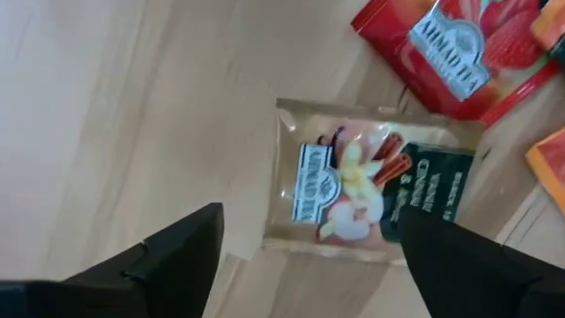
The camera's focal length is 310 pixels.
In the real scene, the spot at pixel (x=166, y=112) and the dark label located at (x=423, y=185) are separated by 4 in, point to point.
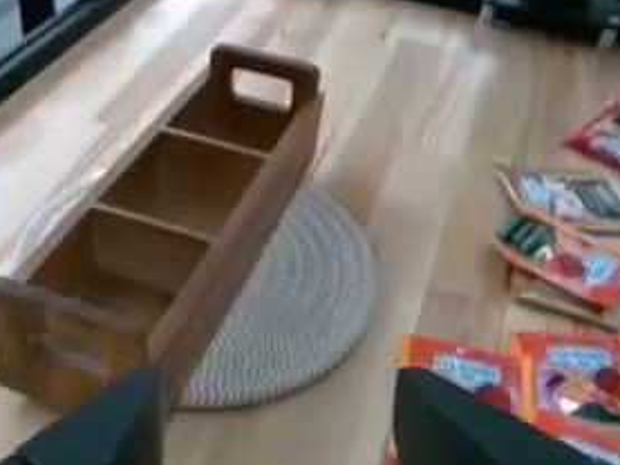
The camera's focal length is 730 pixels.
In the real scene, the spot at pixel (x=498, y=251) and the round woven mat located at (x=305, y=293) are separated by 5 in, point to point.
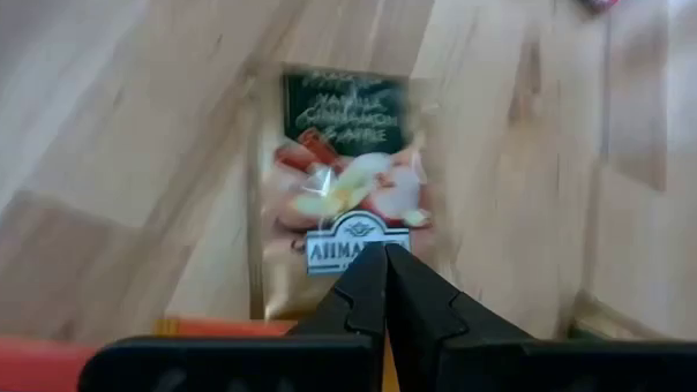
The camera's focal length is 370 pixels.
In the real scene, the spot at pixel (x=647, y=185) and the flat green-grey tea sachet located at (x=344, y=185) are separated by 6 in, point to point.
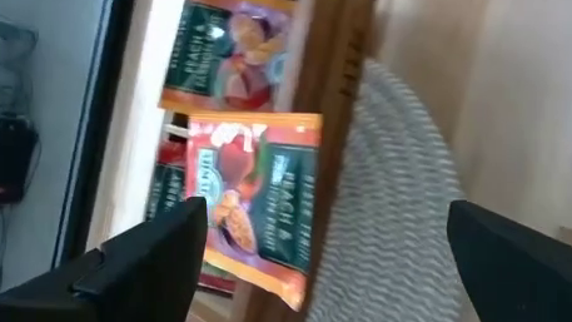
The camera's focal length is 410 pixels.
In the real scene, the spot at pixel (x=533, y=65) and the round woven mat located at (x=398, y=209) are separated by 3 in, point to point.
